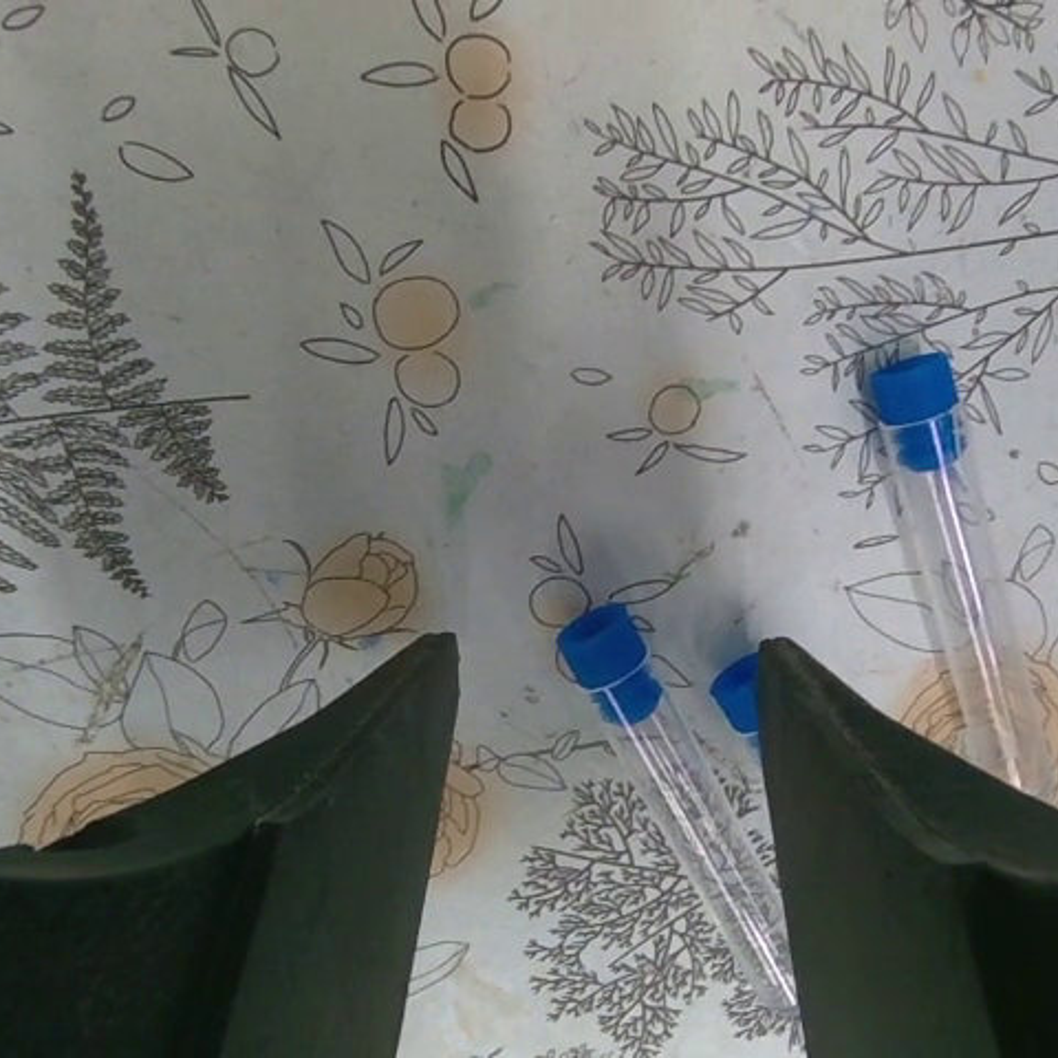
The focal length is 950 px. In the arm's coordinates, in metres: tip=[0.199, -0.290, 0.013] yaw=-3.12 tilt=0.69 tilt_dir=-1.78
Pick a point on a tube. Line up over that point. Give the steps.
Tube: at (600, 640)
Going straight down, the gripper lands at: (607, 658)
Error right in the picture ≈ -0.001 m
Error up in the picture ≈ 0.003 m
Picture right, in the arm's axes = (cos(yaw), sin(yaw)) = (cos(-3.12), sin(-3.12)) = (-1.000, -0.022)
Picture up, in the arm's axes = (-sin(yaw), cos(yaw)) = (0.022, -1.000)
Move = error right * picture right + error up * picture up = -0.001 * (-1.000, -0.022) + 0.003 * (0.022, -1.000) = (0.001, -0.003) m
Goal = tip + move = (0.199, -0.290) + (0.001, -0.003) = (0.200, -0.293) m
Length of the move = sqrt(0.001^2 + (-0.003)^2) = 0.003 m
Lined up already (within 0.02 m)? 0.003 < 0.02, so yes
